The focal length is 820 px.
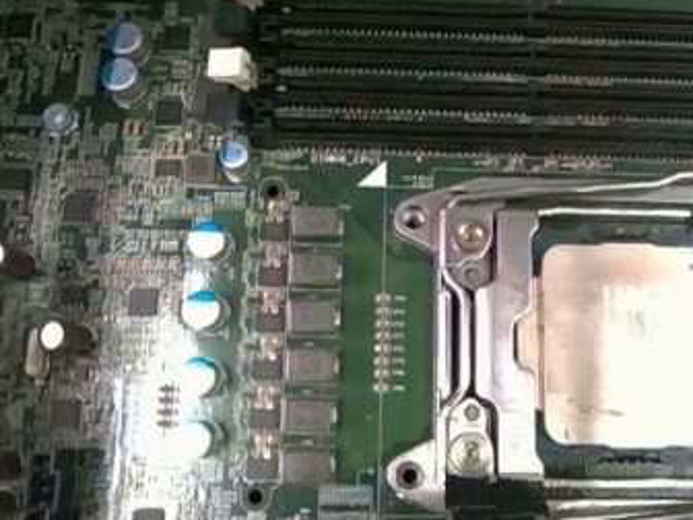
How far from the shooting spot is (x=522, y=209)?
0.603 ft

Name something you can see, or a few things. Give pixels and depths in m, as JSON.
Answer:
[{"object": "metal-framed socket", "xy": [479, 318], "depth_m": 0.179}, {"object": "cpu", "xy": [636, 339], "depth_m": 0.174}]

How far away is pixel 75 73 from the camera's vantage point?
0.658 ft

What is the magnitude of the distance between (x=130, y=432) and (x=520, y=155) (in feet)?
0.350

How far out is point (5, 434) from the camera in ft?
0.608

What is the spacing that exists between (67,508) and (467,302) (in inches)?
3.69

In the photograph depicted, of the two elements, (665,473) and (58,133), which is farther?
(58,133)

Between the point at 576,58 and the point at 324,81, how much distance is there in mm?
61

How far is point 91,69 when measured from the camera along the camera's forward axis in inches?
7.90

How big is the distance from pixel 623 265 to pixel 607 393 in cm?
2.8

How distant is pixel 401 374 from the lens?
0.601ft

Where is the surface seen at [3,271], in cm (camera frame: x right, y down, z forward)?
(-7.2, 0.2, 18.3)

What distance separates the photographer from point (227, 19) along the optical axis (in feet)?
0.594

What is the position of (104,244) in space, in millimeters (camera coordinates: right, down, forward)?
(-54, -4, 192)

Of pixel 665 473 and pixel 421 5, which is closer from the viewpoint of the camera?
pixel 665 473

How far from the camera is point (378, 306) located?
186 millimetres

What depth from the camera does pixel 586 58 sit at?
19.1 centimetres
